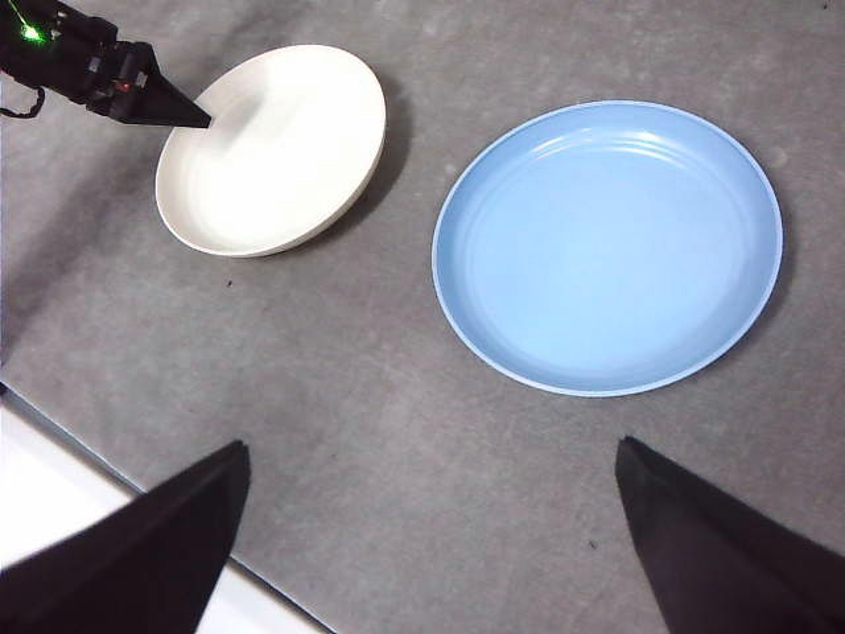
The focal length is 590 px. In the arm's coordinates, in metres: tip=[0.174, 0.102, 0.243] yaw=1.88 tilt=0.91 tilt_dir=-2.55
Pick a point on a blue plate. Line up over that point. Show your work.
Blue plate: at (609, 241)
Going straight down, the gripper lands at: (575, 567)
Gap right in the picture ~ 0.042 m
Gap up in the picture ~ 0.187 m
Picture right, in the arm's axes = (cos(yaw), sin(yaw)) = (cos(1.88), sin(1.88)) = (-0.304, 0.953)
Picture up, in the arm's axes = (-sin(yaw), cos(yaw)) = (-0.953, -0.304)
Move = gap right * picture right + gap up * picture up = 0.042 * (-0.304, 0.953) + 0.187 * (-0.953, -0.304) = (-0.191, -0.017) m
Target = tip + move = (0.174, 0.102) + (-0.191, -0.017) = (-0.017, 0.085) m
Length of the move = sqrt((-0.191)**2 + (-0.017)**2) = 0.192 m
Lined up before moving (within 0.02 m)? 0.192 >= 0.02, so no
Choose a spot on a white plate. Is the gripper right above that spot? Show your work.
White plate: at (285, 157)
Going straight down, the gripper lands at: (575, 567)
Gap right in the picture ~ -0.197 m
Gap up in the picture ~ 0.311 m
Picture right, in the arm's axes = (cos(yaw), sin(yaw)) = (cos(1.88), sin(1.88)) = (-0.304, 0.953)
Picture up, in the arm's axes = (-sin(yaw), cos(yaw)) = (-0.953, -0.304)
Move = gap right * picture right + gap up * picture up = -0.197 * (-0.304, 0.953) + 0.311 * (-0.953, -0.304) = (-0.236, -0.282) m
Target = tip + move = (0.174, 0.102) + (-0.236, -0.282) = (-0.062, -0.180) m
Length of the move = sqrt((-0.236)**2 + (-0.282)**2) = 0.368 m
Lined up (within 0.02 m)? 0.368 >= 0.02, so no
